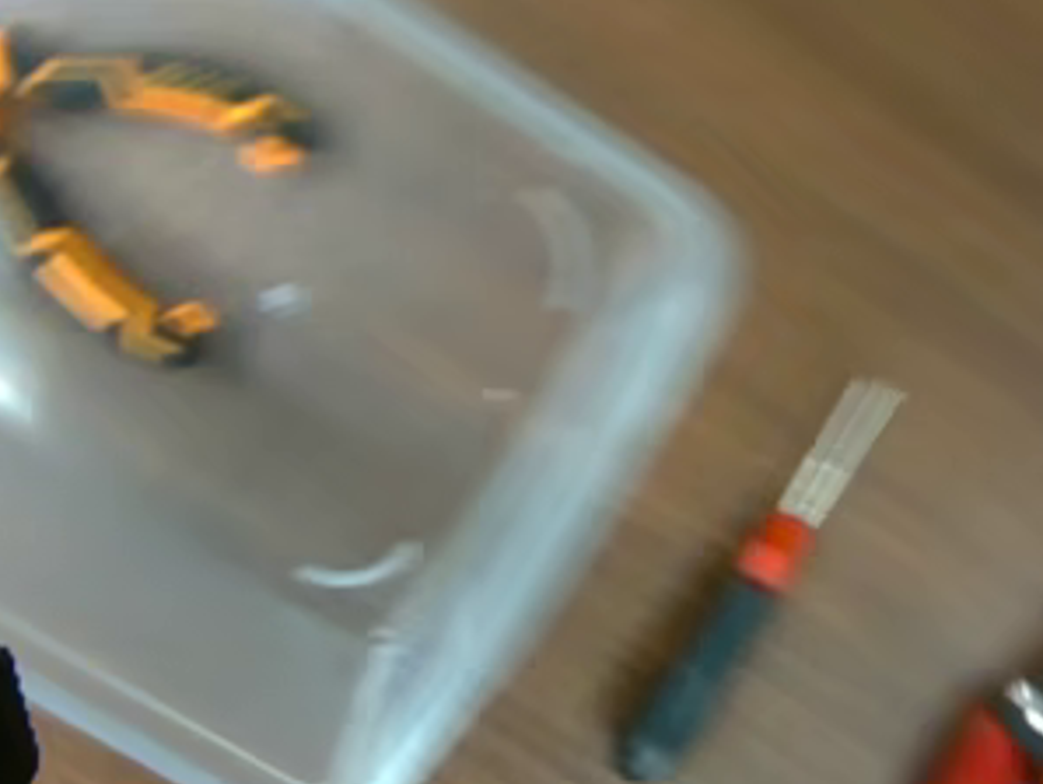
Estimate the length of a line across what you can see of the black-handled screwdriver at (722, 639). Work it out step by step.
True size ≈ 14.9 cm
Opposite edges: (632, 780), (885, 385)
Size in pixels = √((885 − 632)² + (780 − 385)²) = 469 px
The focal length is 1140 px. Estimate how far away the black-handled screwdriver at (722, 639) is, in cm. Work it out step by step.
Depth = focal length × true size ÷ size in pixels = 1140 × 14.9 ÷ 469 = 36.2 cm
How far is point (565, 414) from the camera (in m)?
0.365
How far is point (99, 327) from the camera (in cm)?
35.5
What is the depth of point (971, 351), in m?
0.368
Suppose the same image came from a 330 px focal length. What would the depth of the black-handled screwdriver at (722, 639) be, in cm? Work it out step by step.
Depth = focal length × true size ÷ size in pixels = 330 × 14.9 ÷ 469 = 10.5 cm
